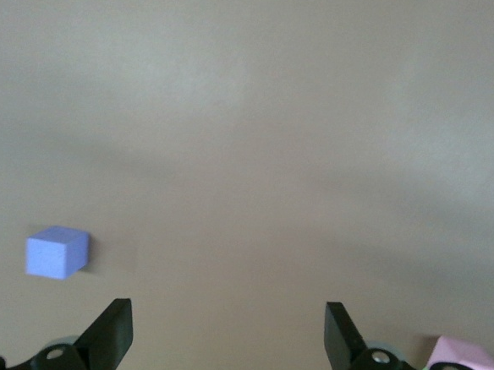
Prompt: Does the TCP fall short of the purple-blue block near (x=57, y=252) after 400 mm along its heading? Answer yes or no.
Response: No.

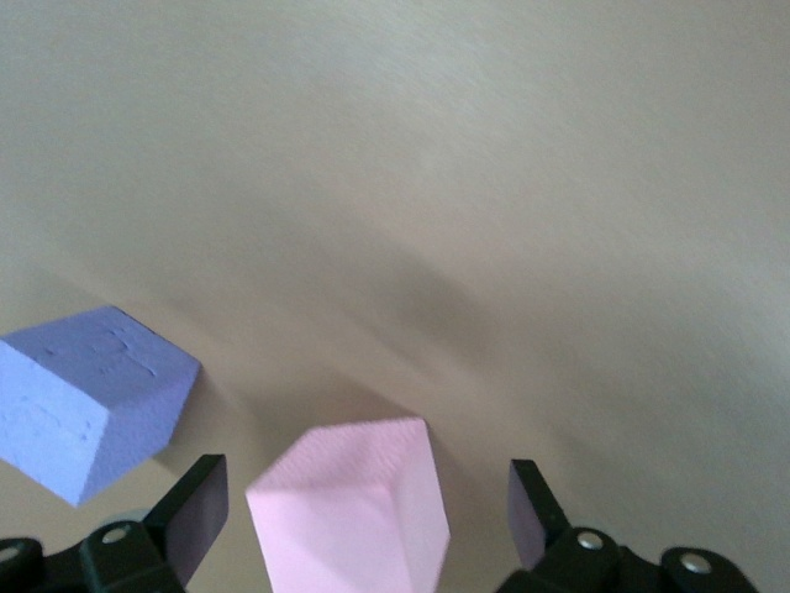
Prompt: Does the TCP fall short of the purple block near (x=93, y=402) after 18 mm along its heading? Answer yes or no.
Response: Yes.

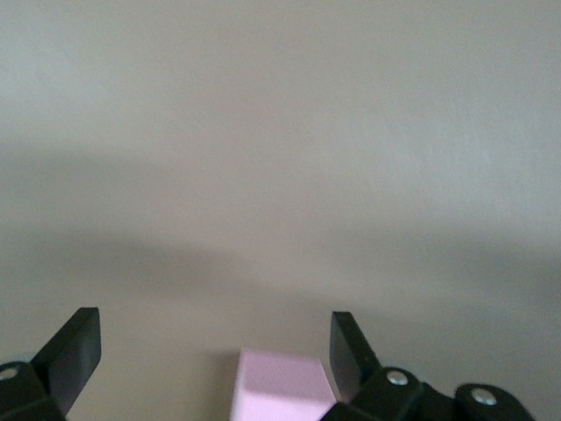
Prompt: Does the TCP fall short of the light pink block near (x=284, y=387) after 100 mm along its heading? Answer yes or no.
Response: No.

